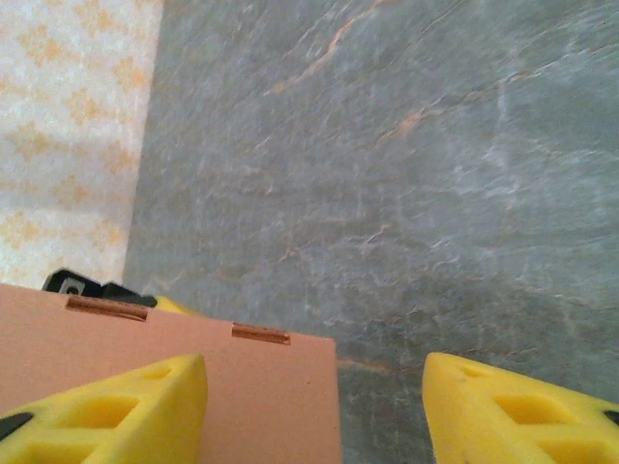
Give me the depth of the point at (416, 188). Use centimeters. 24.7 cm
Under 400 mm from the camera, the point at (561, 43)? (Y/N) Y
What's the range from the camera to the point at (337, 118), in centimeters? 30.7 cm
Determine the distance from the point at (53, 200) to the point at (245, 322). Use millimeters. 450 mm
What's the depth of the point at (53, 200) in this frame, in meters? 0.616 m
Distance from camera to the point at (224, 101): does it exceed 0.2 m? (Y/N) Y
